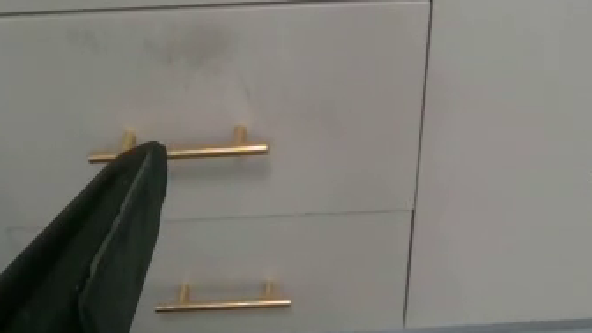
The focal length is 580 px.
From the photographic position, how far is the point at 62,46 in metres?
0.462

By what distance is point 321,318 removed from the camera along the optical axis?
0.732 metres

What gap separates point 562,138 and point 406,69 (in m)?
0.187

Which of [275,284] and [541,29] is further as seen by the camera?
[275,284]

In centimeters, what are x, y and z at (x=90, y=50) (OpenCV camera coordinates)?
(-15.9, -9.1, 46.5)

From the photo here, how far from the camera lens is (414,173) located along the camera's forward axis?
572 mm

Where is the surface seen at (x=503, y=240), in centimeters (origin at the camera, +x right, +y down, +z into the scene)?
(24.2, 8.6, 65.3)

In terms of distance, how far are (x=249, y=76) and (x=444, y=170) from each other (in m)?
0.221

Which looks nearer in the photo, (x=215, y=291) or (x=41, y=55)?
(x=41, y=55)

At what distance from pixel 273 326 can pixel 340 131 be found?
1.068 ft

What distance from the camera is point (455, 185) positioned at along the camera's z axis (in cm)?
58.8

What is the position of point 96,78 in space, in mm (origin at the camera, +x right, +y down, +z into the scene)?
(-161, -71, 483)

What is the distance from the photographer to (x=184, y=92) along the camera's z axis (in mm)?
494

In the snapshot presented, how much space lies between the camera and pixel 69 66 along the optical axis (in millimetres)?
475

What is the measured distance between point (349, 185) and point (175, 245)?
0.667 feet

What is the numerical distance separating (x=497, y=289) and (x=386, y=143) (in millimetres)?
293

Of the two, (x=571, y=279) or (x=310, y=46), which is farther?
(x=571, y=279)

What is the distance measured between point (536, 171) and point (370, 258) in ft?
0.686

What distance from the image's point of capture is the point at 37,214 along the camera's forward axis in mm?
598

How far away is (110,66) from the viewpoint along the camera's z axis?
1.560 ft

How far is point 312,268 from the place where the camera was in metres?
0.669
